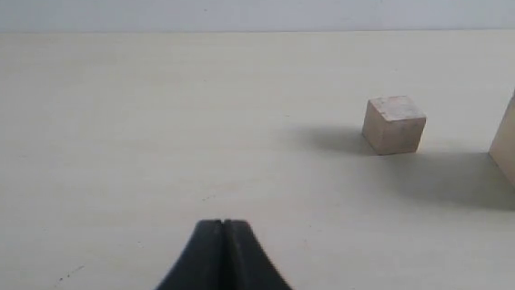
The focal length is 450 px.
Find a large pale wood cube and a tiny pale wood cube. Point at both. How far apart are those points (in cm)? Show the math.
Large pale wood cube: at (501, 151), depth ≈ 41.2 cm
Tiny pale wood cube: at (394, 122), depth ≈ 40.8 cm
Gap in the image plane ≈ 10.2 cm
Depth gap = 41.2 - 40.8 = 0.4 cm
Distance = √(gap in the image plane² + depth gap²) = √(10.2² + 0.4²) = 10.2 cm
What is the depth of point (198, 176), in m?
0.405
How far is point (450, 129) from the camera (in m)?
0.461
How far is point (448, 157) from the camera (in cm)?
42.6
